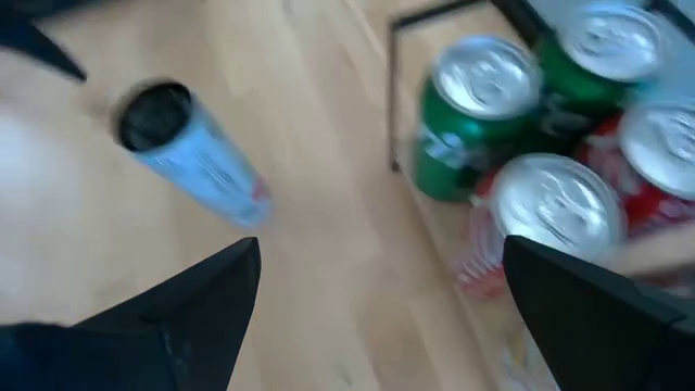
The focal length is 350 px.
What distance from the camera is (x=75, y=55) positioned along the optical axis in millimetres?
472

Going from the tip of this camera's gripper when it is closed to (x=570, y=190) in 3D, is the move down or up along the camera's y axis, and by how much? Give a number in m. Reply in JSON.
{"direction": "up", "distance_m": 0.020}

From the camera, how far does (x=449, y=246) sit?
27.7cm

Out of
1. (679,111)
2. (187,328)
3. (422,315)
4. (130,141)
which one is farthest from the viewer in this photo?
(422,315)

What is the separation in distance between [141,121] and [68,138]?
0.893 ft

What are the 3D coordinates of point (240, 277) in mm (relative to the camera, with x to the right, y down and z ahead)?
(-27, 21, 89)

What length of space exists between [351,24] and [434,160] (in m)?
0.285

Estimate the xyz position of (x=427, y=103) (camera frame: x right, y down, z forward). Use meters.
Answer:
(0.046, -0.052, 0.204)

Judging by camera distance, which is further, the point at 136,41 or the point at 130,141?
the point at 136,41

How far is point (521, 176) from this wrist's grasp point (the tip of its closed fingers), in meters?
0.096

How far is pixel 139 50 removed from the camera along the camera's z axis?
1.517 feet

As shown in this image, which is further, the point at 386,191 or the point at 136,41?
the point at 136,41

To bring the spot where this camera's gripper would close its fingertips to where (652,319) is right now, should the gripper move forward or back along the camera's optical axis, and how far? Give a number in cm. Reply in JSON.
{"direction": "back", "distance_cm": 4.8}

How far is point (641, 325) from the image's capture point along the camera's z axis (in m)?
0.062

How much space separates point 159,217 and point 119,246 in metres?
0.047

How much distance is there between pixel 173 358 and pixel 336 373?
0.857ft

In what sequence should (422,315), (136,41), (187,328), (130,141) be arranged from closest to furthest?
(187,328) < (130,141) < (422,315) < (136,41)

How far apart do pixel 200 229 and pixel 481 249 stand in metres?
0.280

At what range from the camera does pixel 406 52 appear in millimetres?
414

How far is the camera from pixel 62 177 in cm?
39.7

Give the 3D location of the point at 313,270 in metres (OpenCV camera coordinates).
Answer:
(-0.032, 0.071, 0.328)

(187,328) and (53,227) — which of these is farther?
(53,227)

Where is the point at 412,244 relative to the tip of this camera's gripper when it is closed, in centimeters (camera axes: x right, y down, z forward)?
(4.9, 2.8, 21.9)

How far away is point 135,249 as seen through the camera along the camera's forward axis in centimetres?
35.5

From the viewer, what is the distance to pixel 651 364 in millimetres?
61

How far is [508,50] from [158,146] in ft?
0.735

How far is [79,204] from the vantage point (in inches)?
15.00
